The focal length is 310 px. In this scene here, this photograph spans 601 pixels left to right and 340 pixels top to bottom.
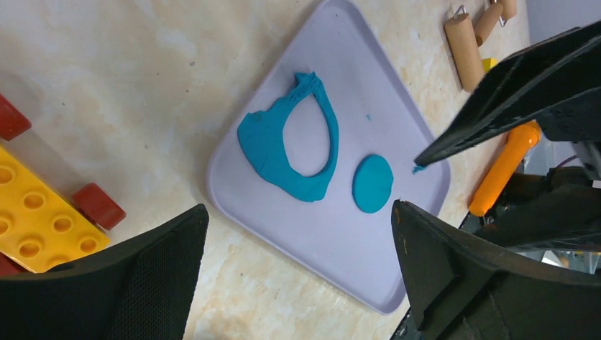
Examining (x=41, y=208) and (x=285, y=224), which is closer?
(x=41, y=208)

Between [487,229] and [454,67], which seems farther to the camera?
[454,67]

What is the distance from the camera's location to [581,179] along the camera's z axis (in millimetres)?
457

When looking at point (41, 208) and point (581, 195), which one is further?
point (581, 195)

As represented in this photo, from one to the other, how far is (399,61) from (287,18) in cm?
16.1

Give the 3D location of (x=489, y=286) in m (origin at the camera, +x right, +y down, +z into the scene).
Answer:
(0.046, 0.028, 0.074)

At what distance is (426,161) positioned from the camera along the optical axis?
0.593ft

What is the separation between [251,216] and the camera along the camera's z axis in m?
0.25

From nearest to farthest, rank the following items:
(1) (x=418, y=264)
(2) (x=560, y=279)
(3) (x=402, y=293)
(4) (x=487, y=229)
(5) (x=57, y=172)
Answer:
(2) (x=560, y=279) → (1) (x=418, y=264) → (5) (x=57, y=172) → (4) (x=487, y=229) → (3) (x=402, y=293)

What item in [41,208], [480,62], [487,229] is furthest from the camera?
[480,62]

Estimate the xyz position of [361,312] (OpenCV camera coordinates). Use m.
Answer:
(0.071, 0.165, 0.358)

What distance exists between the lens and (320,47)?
10.88 inches

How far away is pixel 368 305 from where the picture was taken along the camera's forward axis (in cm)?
34.8

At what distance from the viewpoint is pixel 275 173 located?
0.844ft

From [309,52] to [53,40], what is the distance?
17.7 cm

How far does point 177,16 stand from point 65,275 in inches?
7.46

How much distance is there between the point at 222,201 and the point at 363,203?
0.16m

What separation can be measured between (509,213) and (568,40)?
0.10m

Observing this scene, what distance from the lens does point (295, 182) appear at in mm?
270

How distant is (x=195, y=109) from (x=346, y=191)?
0.552 ft

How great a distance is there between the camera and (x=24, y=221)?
14.3 centimetres

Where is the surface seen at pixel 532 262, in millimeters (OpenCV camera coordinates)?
(59, 24, 77)

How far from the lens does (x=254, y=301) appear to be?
0.26 metres
